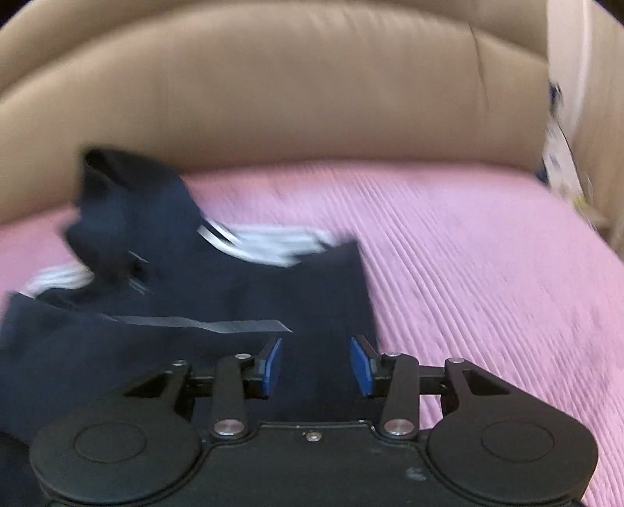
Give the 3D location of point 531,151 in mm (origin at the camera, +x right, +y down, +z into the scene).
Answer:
(577, -322, 577)

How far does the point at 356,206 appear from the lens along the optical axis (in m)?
0.461

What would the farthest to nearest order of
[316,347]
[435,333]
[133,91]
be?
[133,91] → [435,333] → [316,347]

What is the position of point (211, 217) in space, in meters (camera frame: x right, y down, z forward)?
(-0.170, -0.086, 0.439)

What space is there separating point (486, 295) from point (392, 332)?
143mm

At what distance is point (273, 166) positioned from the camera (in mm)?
518

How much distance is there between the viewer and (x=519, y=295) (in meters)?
0.314

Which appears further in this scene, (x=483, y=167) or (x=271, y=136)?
(x=483, y=167)

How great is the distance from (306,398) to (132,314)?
0.619ft

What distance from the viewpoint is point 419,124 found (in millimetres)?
510

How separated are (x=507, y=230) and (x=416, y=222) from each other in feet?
0.579

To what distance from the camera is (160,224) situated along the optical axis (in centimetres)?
33.1

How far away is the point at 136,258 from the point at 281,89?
1.207 feet

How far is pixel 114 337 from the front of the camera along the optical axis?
0.727ft

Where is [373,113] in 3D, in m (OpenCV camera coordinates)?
(0.106, -0.298, 0.486)

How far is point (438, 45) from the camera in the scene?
42.8cm

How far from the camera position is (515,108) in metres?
0.507

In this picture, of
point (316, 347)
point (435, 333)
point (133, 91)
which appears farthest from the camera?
point (133, 91)

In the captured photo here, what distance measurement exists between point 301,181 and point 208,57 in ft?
0.973

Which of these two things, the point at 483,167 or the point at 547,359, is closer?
the point at 547,359

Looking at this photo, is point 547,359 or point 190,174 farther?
point 190,174

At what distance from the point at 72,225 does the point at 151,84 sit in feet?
0.965

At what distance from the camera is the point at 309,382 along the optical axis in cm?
19.7
